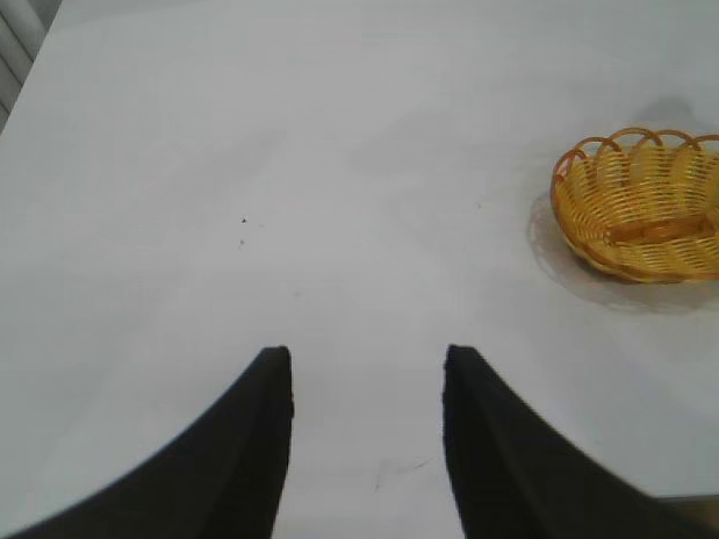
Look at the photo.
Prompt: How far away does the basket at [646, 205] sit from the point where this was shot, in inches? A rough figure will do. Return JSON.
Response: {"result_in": 16}

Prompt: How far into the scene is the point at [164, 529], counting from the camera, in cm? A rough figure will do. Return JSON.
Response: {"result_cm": 6}

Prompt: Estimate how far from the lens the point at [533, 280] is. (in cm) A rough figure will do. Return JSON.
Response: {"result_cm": 41}

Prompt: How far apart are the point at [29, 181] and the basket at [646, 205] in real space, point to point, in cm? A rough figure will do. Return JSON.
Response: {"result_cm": 46}

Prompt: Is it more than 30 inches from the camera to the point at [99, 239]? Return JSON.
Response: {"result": false}

